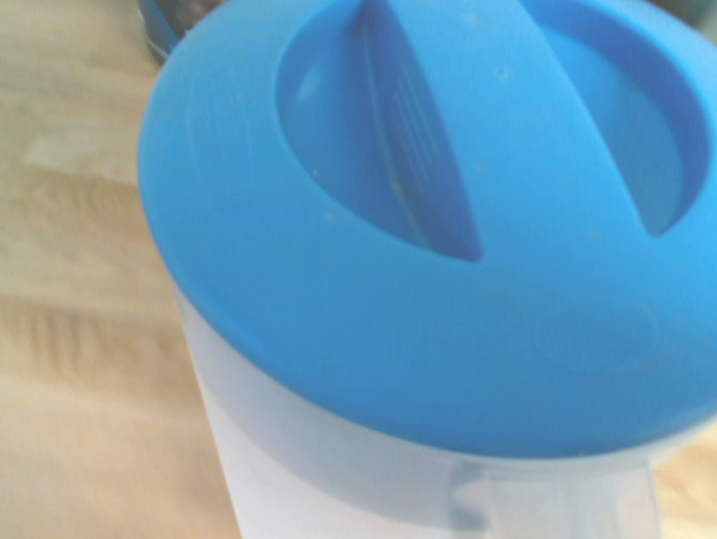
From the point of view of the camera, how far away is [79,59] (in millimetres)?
501

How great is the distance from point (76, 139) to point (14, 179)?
0.153 feet

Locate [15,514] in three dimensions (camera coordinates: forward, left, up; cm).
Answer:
(35.2, 17.1, -12.2)

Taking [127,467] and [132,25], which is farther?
[132,25]

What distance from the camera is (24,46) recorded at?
0.50m

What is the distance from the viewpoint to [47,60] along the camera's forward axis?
498 mm

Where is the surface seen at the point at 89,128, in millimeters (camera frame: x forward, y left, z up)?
(471, 181, 95)

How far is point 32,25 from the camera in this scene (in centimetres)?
51.5

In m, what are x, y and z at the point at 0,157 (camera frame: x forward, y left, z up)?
(0.455, 0.232, 0.073)

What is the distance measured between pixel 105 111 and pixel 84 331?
16.4 cm

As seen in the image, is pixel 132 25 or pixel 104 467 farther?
pixel 132 25

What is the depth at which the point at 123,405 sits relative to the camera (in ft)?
1.25

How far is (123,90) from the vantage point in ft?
1.60

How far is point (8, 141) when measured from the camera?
46.2 centimetres

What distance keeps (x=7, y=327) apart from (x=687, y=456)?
15.21 inches

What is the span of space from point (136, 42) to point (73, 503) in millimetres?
325

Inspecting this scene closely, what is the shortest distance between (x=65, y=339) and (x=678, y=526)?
1.144ft

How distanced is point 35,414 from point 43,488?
1.60 inches

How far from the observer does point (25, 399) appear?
1.245 ft

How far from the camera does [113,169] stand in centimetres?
45.5
